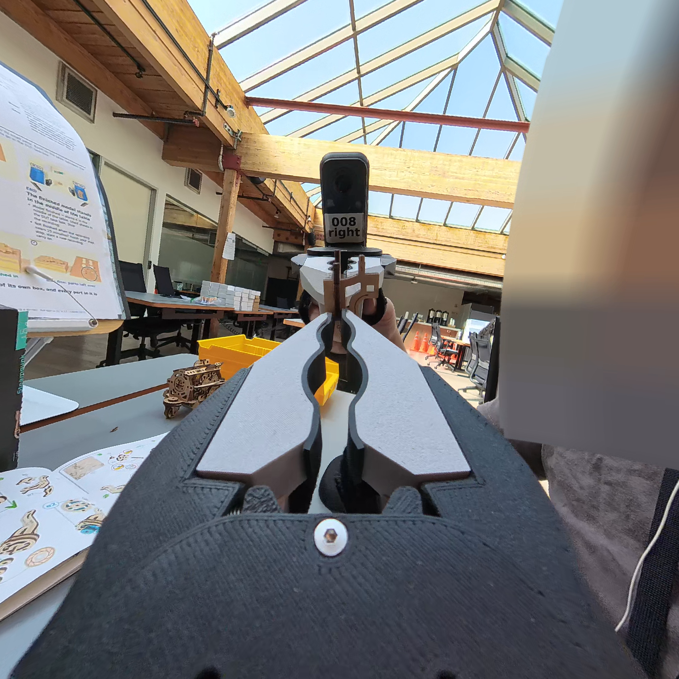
> How far does point (631, 496) lie from the point of view of this shot?
23.3 cm
> Tell me the distance from the viewpoint to point (65, 196).
41.5 cm
> which is nearer, point (74, 428) or point (77, 18)
point (74, 428)
> Please compute the straight-line distance between point (631, 496) and point (77, 18).
534.7 cm
> Can you tell if point (424, 489) is more than 3 cm away from the camera? Reply YES or NO.
YES
